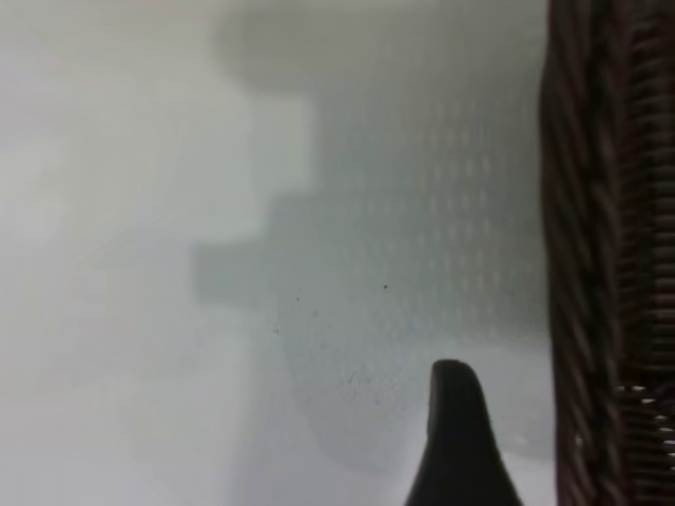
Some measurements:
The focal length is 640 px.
Q1. Is the point at 143,490 or is the point at 267,60 the farther one from the camera?
A1. point at 143,490

Q2. Given 40 cm, is the point at 158,94 nearer the camera than that? Return a boolean.
A2. true

Q3. Taking depth into account, what's the distance between the point at 558,110 and the point at 594,370 in centimeters? Leave out the unit.
A3. 7.4

Q4. what is the distance from camera to the point at 24,431 minus the distance to the point at 594,370
I need it in centimeters. Leave out the unit.
A4. 8.5

Q5. Say the depth of the point at 558,110. I need it in centimeters. Leave out the unit.
A5. 14.4

